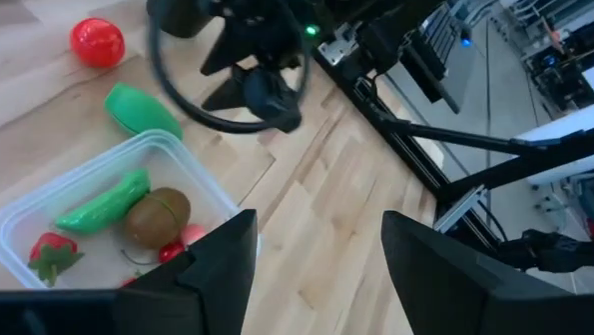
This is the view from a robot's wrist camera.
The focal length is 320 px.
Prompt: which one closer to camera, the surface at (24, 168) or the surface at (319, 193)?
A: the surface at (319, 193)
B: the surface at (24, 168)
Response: B

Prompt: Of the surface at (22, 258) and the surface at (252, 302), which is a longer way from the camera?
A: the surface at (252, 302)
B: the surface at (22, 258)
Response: A

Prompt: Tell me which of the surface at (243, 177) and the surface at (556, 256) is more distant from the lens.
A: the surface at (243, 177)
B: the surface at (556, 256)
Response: B

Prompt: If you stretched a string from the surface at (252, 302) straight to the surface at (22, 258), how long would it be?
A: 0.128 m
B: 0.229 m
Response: B

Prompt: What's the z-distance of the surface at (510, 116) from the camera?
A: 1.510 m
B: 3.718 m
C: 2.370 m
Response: B

